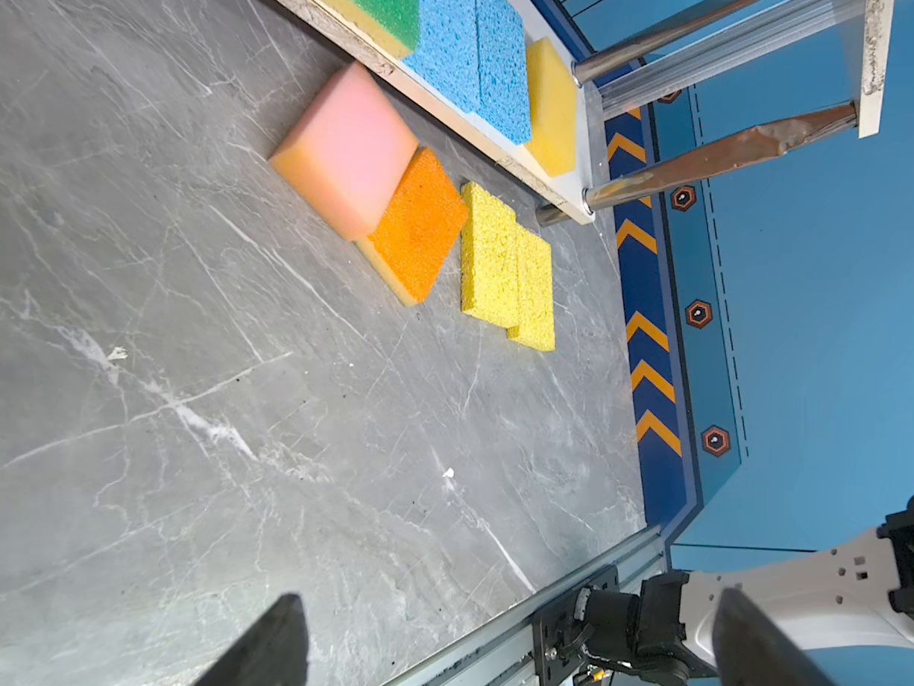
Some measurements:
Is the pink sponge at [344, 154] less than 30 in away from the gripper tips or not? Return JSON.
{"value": true}
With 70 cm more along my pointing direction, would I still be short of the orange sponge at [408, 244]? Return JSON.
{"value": false}
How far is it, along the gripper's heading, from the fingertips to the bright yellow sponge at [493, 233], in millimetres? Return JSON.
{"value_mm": 434}
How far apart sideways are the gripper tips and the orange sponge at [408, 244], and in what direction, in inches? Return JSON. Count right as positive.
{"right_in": -3.0}
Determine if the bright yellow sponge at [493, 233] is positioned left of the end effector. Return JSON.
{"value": true}
